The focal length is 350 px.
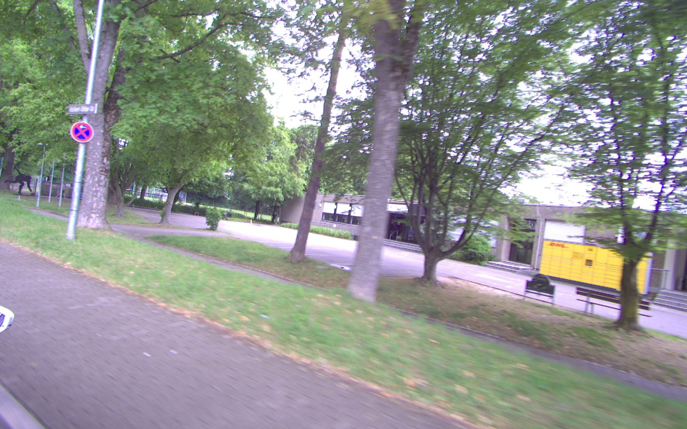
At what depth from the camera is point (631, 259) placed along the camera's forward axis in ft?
31.8

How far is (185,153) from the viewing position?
1581cm

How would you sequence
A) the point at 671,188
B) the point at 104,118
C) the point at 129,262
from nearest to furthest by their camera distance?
the point at 129,262 → the point at 671,188 → the point at 104,118

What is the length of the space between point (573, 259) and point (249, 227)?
26114 mm

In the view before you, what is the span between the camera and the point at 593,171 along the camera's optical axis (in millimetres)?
9418

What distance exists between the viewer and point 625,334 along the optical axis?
32.3ft

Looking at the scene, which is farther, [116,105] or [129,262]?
[116,105]

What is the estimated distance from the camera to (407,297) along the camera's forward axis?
1125cm

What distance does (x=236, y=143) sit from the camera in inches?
534

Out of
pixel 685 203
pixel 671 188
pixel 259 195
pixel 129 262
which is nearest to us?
pixel 129 262

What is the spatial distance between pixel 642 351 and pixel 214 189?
4475 centimetres

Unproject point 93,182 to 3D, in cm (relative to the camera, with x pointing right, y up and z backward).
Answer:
(-728, 117, -1022)

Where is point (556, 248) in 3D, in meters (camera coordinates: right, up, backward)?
(11.29, -1.26, -18.86)

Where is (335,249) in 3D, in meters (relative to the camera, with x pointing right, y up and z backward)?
(-0.58, -1.56, -22.35)

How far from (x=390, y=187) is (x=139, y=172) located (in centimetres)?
2267

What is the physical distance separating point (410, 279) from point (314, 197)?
5046 millimetres

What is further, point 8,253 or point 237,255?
point 237,255

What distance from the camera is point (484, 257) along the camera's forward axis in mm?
22946

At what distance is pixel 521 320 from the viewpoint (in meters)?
10.1

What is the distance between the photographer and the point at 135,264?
248 inches

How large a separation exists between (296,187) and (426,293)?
3263cm

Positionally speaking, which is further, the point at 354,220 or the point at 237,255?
the point at 354,220

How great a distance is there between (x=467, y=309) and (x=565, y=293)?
7630mm
